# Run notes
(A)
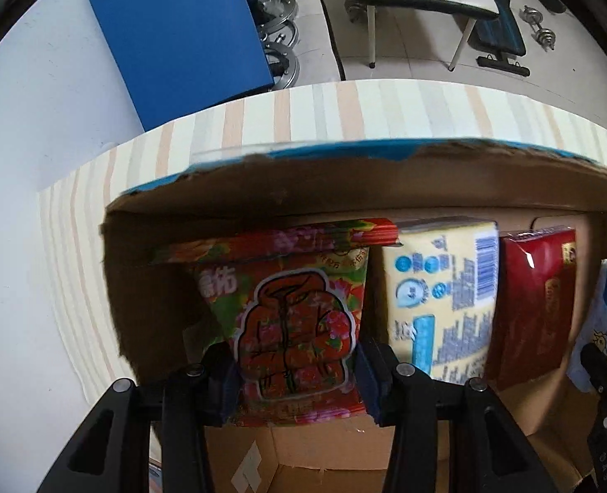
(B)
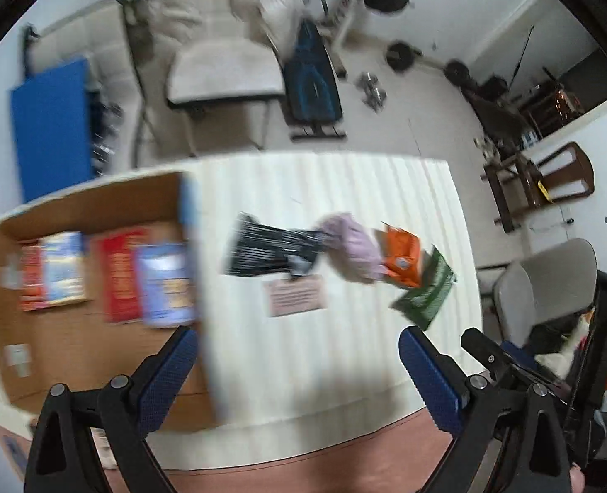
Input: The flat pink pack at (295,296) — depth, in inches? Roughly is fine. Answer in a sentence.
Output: Its depth is about 13 in.
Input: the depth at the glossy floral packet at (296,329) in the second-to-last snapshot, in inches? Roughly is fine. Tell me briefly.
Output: Depth: 3 in.
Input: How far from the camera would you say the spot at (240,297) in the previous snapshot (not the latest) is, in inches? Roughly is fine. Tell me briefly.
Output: Looks like 3 in.
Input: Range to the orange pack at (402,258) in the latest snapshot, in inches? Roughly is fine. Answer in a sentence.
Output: I'd say 14 in.
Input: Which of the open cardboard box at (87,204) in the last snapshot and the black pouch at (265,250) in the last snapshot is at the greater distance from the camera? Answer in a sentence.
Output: It would be the black pouch.
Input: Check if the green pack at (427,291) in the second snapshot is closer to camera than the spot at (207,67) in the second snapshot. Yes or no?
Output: Yes.
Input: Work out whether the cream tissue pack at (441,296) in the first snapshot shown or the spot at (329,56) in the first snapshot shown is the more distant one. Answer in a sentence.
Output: The spot at (329,56) in the first snapshot shown is farther.
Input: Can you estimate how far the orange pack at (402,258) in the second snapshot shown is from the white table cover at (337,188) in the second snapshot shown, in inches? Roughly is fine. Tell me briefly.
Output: roughly 6 in
